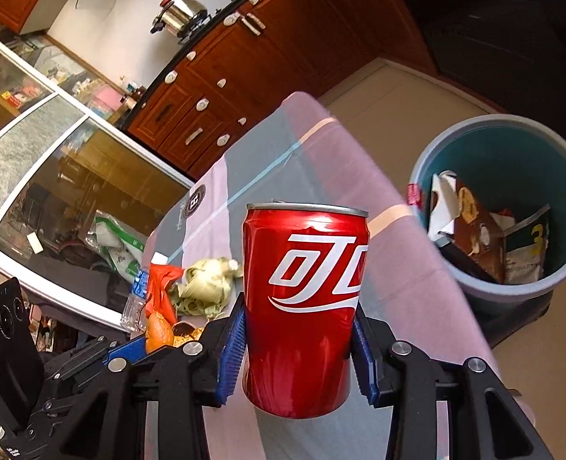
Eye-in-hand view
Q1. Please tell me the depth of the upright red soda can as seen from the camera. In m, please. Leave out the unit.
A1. 0.087

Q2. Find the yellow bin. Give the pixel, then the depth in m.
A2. Not in view

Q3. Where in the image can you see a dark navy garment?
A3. No dark navy garment in view

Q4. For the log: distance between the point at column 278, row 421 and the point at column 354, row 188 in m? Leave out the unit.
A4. 0.247

